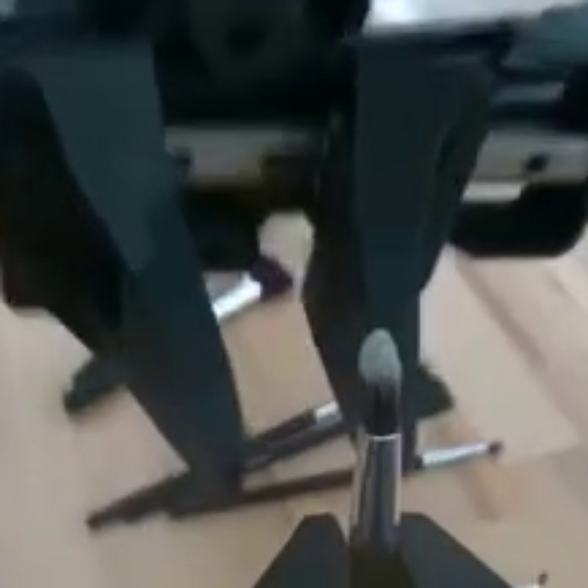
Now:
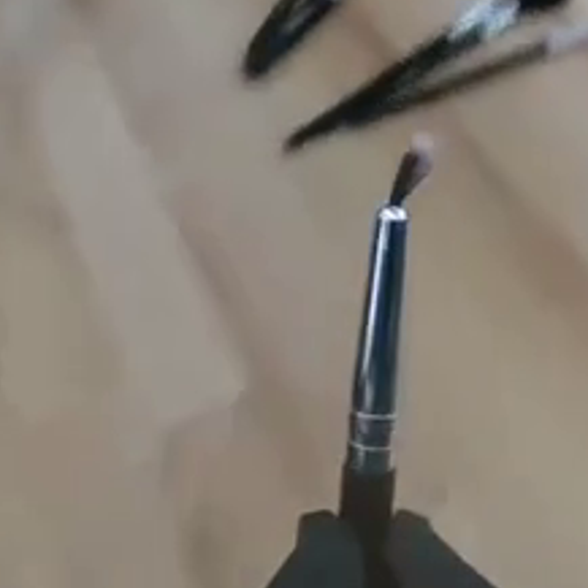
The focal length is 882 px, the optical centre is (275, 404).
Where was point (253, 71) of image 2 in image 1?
[72, 404]
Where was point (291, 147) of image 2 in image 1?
[90, 525]
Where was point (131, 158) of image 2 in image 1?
out of view
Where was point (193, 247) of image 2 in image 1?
out of view
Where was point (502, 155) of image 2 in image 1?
out of view
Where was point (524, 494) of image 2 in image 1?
out of view
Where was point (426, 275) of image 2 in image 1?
out of view
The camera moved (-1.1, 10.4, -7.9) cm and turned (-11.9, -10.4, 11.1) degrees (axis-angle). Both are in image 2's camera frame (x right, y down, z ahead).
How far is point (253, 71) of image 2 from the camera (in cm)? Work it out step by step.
In image 1: (72, 404)
Lens distortion: small
With the camera's turn undone = (72, 404) rotated by (11.9, 10.4, -11.1) degrees = (219, 245)
Shift in y = 245 - 71 = 174 px
Pixels from centre = 245 - 404 = -159 px
Depth = (focal length · move down - pixels from centre · move ahead) / shift = (882 · 10.4 - (-159) · (-7.9)) / 174 = (9172.8 - 1256.1) / 174 = 7916.7 / 174 = 45.5 cm
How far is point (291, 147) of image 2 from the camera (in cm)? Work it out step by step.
In image 1: (90, 525)
Lens distortion: small
With the camera's turn undone = (90, 525) rotated by (11.9, 10.4, -11.1) degrees = (262, 358)
Shift in y = 358 - 147 = 211 px
Pixels from centre = 358 - 404 = -46 px
Depth = (focal length · move down - pixels from centre · move ahead) / shift = (882 · 10.4 - (-46) · (-7.9)) / 211 = (9172.8 - 363.4) / 211 = 8809.4 / 211 = 41.8 cm
